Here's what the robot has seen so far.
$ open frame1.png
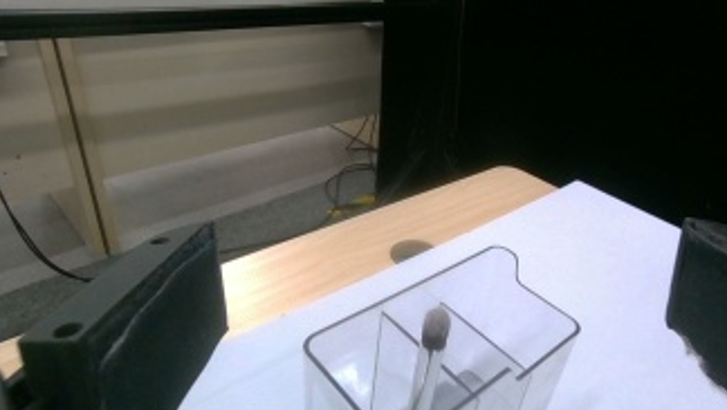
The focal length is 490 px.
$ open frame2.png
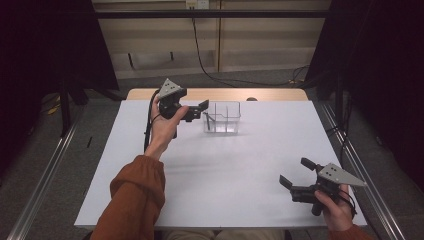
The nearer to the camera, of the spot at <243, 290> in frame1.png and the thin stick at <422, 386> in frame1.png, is the thin stick at <422, 386> in frame1.png.
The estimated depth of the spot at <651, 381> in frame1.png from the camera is 0.31 m.
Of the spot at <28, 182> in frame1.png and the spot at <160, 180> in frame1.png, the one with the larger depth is the spot at <160, 180> in frame1.png.
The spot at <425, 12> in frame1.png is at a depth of 1.24 m.
